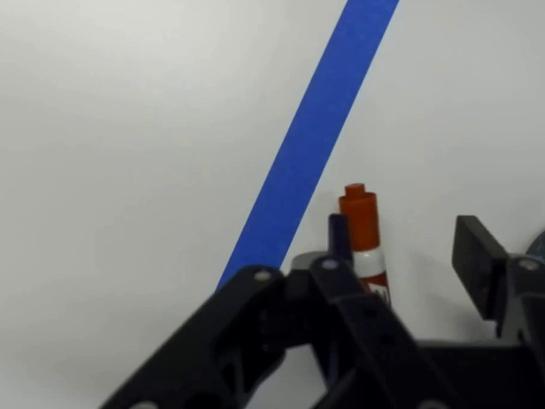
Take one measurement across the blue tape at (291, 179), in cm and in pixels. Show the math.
Real size ≈ 2.3 cm
Edge pixels: (292, 120), (336, 139)
Size in pixels = √((336 - 292)² + (139 - 120)²) = 48 px
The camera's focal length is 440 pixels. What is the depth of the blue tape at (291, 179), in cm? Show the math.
Depth = focal length · real size / size in pixels = 440 · 2.3 / 48 = 21.1 cm
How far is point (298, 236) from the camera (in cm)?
21.4
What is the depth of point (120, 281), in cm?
19.8
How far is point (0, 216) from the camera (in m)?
0.188
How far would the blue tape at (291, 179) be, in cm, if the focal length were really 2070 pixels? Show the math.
Depth = focal length · real size / size in pixels = 2070 · 2.3 / 48 = 99.2 cm
